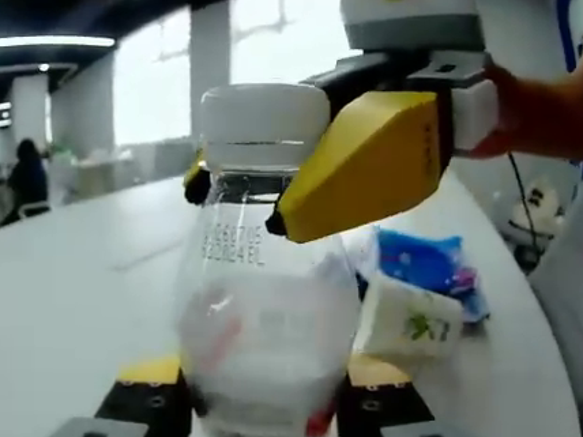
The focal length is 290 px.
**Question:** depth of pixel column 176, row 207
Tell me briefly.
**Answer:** The camera is 27.4 inches from pixel column 176, row 207.

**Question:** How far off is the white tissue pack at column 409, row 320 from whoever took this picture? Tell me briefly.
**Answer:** Around 7.8 inches.

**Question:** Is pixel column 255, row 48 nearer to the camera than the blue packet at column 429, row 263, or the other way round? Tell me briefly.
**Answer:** Going with the blue packet at column 429, row 263.

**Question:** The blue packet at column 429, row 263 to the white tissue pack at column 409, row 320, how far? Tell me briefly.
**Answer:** Looks like 4.9 inches.

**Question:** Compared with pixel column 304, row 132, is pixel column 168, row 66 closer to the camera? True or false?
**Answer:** false

